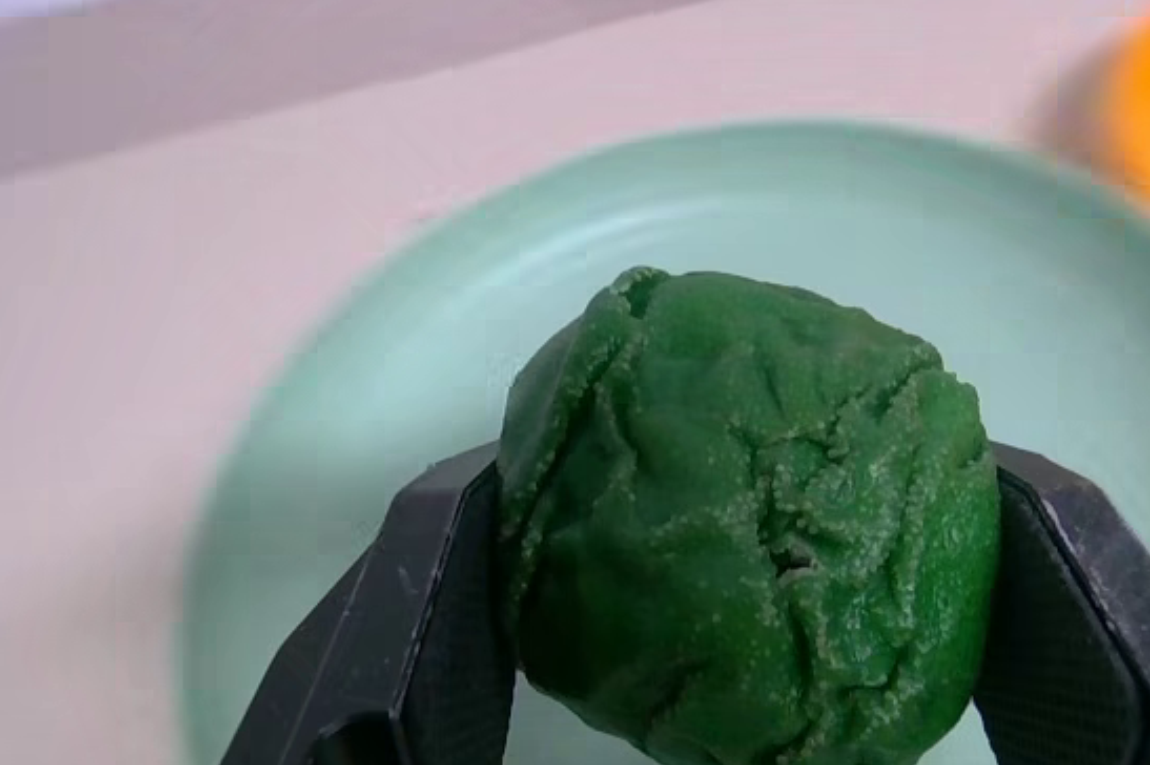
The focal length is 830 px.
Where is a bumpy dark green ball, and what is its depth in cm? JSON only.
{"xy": [749, 543], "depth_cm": 7.0}
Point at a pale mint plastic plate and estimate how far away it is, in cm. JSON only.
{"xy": [1113, 354], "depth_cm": 16.1}
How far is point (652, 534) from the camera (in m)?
0.071
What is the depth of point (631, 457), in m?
0.076
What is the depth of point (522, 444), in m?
0.085
